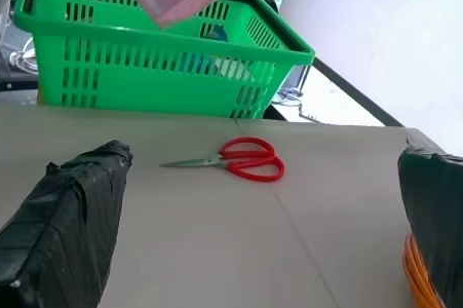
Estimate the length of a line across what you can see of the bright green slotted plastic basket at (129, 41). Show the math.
Real size: about 36.8 cm
Edge pixels: (15, 24), (295, 66)
Size in the image = sqrt((295 - 15)^2 + (66 - 24)^2) = 283 px
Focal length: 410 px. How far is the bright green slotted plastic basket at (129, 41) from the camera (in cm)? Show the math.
Distance = focal length * real size / size in the image = 410 * 36.8 / 283 = 53.3 cm
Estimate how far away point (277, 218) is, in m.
0.453
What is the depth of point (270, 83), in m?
0.603
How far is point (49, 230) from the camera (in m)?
0.061
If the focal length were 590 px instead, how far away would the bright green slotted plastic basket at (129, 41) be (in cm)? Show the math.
Distance = focal length * real size / size in the image = 590 * 36.8 / 283 = 76.7 cm
